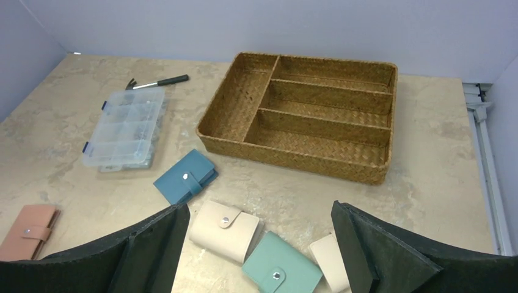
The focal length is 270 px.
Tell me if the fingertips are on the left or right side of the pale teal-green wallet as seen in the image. left
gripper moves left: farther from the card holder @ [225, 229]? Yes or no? no
